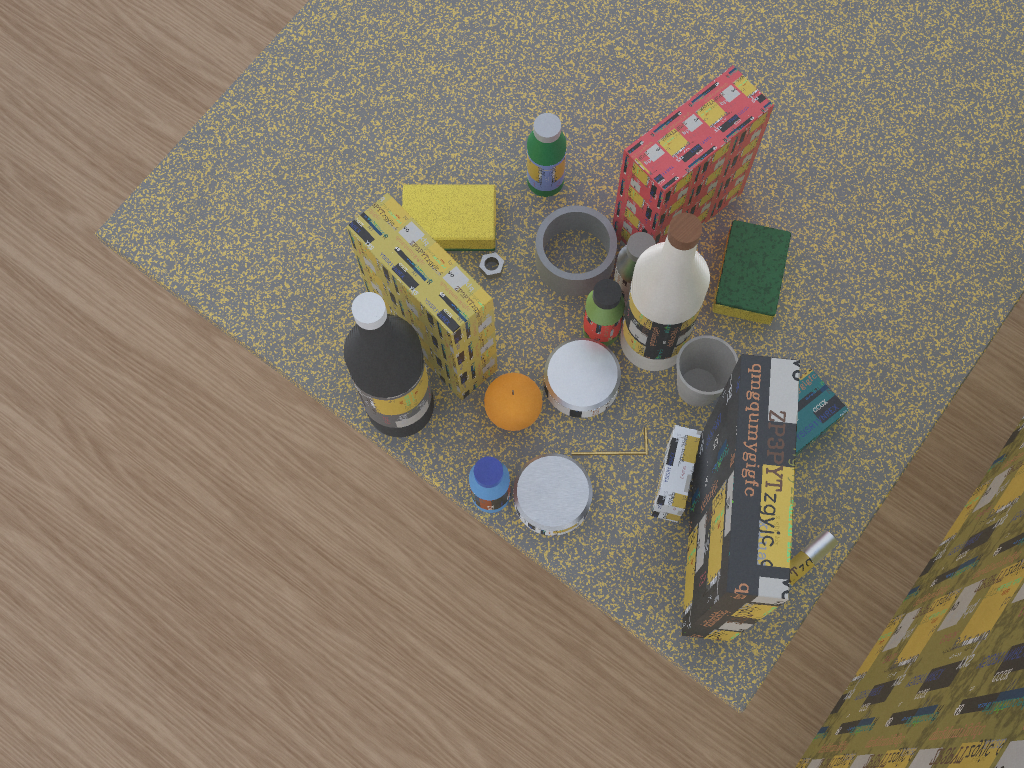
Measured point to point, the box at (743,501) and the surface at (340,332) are 57 cm apart.
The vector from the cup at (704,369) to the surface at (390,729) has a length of 94 cm.
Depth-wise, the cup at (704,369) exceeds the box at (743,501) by 36 cm.
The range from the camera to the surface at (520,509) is 134 cm.
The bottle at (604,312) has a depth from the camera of 134 cm.
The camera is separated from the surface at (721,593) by 106 cm.
